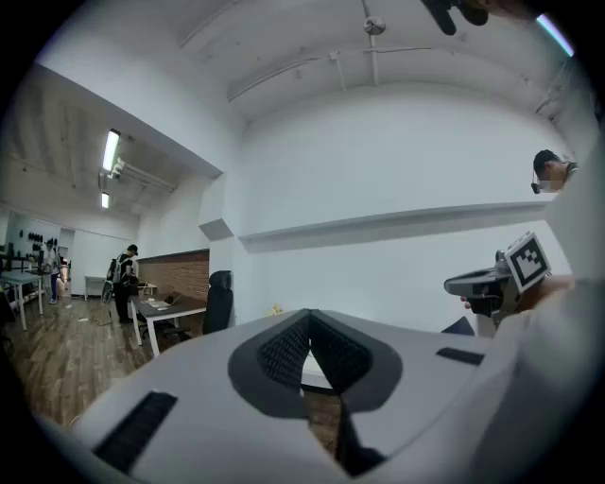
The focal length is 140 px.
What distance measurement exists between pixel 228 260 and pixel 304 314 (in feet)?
4.346

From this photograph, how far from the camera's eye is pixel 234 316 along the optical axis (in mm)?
1095

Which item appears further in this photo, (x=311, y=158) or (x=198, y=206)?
(x=198, y=206)

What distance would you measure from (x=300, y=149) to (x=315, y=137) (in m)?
0.183

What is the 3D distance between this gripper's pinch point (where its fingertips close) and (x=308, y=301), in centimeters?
107.1

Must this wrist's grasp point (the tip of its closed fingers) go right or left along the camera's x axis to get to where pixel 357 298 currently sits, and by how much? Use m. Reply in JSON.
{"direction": "right", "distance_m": 0.379}

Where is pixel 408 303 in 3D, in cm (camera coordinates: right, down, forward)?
(73.6, 44.5, 83.4)

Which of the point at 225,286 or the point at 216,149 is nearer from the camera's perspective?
the point at 225,286

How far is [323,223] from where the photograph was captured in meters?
1.018

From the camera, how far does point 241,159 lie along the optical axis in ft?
4.706

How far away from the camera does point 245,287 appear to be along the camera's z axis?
49.18 inches

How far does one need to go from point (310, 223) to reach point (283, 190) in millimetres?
394

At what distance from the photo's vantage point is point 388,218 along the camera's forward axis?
962 millimetres

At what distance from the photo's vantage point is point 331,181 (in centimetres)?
100.6

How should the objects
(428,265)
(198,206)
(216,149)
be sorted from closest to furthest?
(428,265) < (216,149) < (198,206)

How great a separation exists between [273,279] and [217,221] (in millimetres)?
723

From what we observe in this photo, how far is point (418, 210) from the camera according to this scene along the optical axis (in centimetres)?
78.1

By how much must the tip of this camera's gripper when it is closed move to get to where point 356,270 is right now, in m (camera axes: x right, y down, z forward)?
(0.374, 0.164, 0.894)

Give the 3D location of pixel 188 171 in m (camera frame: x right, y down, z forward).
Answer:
(-2.205, -1.327, 2.102)

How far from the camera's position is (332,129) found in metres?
1.080

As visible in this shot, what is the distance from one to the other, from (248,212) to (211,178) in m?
0.636

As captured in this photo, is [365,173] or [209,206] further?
[209,206]

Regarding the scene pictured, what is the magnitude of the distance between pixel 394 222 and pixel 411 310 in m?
0.655

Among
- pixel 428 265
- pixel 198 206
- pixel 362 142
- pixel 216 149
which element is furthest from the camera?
pixel 198 206

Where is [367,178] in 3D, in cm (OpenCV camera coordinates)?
(43.9, -44.7, 91.2)

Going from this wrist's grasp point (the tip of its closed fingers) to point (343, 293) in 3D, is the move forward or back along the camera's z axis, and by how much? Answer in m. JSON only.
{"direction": "forward", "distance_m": 0.901}

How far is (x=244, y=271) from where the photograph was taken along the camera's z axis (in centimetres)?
127.4
